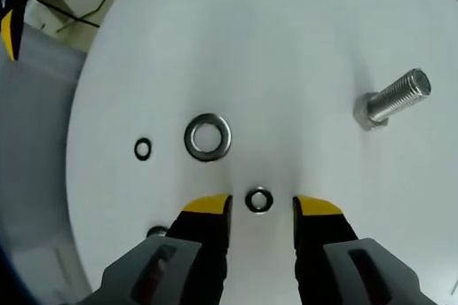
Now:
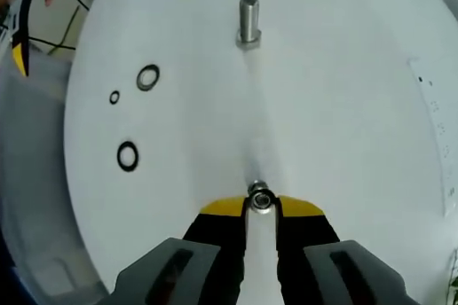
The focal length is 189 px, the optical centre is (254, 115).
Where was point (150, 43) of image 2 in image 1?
[212, 70]
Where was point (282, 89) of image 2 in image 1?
[392, 194]
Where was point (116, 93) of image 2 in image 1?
[146, 142]
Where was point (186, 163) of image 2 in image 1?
[254, 275]
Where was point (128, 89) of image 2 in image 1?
[166, 143]
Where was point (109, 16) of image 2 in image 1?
[148, 0]
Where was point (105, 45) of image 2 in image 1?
[134, 46]
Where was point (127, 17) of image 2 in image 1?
[175, 9]
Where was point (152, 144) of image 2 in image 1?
hidden
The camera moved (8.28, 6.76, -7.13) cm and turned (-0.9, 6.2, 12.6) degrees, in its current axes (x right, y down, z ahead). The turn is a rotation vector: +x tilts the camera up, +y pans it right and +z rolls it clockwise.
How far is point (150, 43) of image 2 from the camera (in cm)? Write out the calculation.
Same point in image 1: (212, 70)
Lens distortion: too large to triangulate
Depth ~ 21.2 cm
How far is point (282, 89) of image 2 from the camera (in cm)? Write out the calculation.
Same point in image 1: (392, 194)
Lens distortion: too large to triangulate
Depth ~ 20.2 cm
